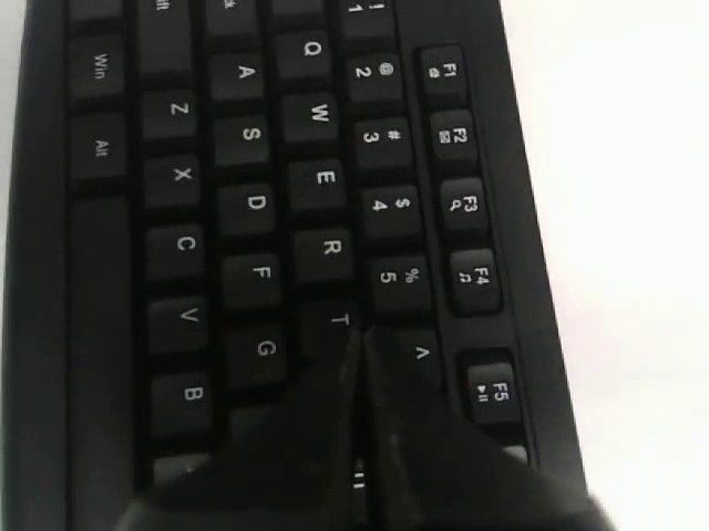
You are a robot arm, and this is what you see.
i need the depth for the point at (212,310)
Report lengths in metres. Return JSON.
Answer: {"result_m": 0.139}
Tell me the distance between the camera and the point at (306,174). Report lengths in metres. Return JSON.
Answer: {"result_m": 0.145}
From this vantage point, how far off is the point at (360,431)? Report lengths in metres. Return JSON.
Answer: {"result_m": 0.103}
